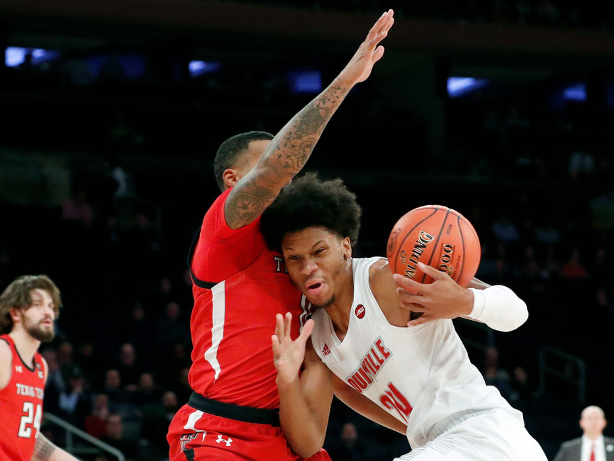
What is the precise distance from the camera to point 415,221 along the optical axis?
158 inches

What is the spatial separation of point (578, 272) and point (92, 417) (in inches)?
390

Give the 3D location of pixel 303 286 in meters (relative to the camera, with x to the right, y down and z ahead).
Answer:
(-0.02, 0.24, 4.06)

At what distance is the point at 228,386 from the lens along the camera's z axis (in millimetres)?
4036

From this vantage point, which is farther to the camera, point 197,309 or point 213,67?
point 213,67

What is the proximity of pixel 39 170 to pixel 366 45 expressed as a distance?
1246cm

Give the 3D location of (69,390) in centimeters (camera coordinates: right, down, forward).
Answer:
(-270, 182, 1104)

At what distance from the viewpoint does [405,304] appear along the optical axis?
12.7ft

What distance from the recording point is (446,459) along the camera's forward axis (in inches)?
149

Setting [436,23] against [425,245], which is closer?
[425,245]

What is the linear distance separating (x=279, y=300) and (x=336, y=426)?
330 inches

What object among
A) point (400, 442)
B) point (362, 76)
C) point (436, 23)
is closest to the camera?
point (362, 76)

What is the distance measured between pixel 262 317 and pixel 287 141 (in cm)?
79

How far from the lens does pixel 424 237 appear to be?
13.0 ft

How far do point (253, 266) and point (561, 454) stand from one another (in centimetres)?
668

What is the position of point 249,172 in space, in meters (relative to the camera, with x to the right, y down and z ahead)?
(-0.23, -0.23, 3.84)

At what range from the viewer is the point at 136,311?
12.7m

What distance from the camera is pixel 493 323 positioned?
3.98 m

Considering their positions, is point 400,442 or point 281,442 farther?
point 400,442

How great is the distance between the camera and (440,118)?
2037 centimetres

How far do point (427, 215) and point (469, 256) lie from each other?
248 mm

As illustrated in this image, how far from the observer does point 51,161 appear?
16919 millimetres

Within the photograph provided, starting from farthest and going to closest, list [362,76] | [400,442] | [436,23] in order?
[436,23], [400,442], [362,76]
